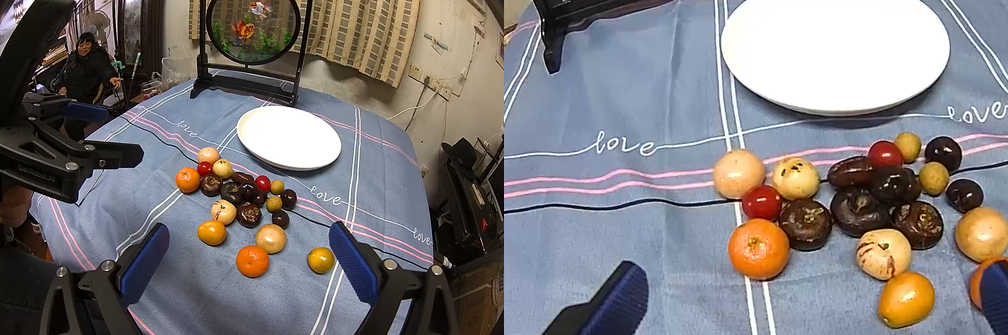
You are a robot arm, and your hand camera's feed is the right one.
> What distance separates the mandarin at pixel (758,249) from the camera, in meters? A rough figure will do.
Close to 0.29 meters.
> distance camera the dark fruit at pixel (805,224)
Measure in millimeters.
Roughly 316 millimeters.
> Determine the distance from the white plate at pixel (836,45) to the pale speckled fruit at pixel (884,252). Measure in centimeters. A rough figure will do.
They're about 27 centimeters apart.
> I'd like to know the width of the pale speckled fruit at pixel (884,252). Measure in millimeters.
I'd estimate 42 millimeters.
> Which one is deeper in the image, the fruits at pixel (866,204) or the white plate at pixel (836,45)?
That would be the white plate.
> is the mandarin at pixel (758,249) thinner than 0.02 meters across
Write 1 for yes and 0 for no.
0
